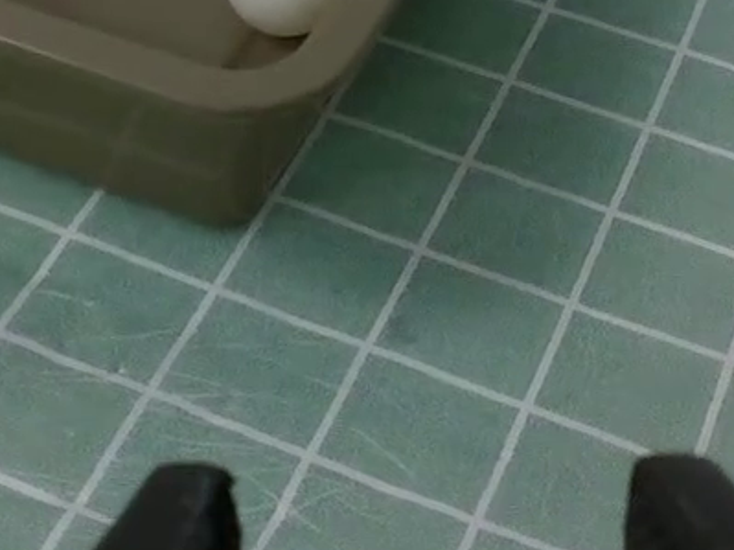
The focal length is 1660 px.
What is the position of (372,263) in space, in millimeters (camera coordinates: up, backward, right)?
(3, -491, 2)

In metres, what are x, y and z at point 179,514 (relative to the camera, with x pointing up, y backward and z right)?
(-0.015, -0.107, -0.012)

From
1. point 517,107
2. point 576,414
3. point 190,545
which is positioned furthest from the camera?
point 517,107

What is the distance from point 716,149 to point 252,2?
15.5cm

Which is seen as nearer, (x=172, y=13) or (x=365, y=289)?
(x=365, y=289)

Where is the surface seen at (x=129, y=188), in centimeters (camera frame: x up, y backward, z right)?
(2.6, -49.2, -7.0)

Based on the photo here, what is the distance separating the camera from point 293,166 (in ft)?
1.69

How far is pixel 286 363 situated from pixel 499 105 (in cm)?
12.3

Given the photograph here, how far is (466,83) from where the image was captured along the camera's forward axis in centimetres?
54.1

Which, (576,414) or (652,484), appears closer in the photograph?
(652,484)

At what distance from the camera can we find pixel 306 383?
46.4 cm

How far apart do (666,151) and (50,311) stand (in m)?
0.20

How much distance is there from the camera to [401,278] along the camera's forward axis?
19.24 inches

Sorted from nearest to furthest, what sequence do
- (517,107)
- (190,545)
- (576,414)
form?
(190,545) → (576,414) → (517,107)

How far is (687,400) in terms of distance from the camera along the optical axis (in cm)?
46.8

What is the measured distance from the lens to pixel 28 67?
0.45 m

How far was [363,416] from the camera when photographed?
0.46 meters

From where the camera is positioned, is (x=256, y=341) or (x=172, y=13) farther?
(x=172, y=13)

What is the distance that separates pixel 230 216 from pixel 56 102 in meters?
0.06

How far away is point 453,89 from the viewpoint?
539 millimetres

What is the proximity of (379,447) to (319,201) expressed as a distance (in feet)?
0.29

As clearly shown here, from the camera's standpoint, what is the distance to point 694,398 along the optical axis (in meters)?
0.47

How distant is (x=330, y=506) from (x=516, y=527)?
4.9 cm
